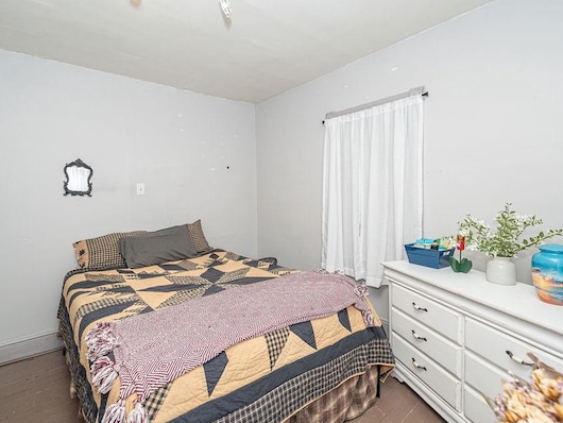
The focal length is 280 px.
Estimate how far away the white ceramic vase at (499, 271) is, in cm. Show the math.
Opposite edges: (485, 271), (516, 271)
True size ≈ 16.3 cm
Size in the image = 516 - 485 = 31 px
Distance from the camera = focal length · true size / size in the image = 280 · 16.3 / 31 = 147.2 cm
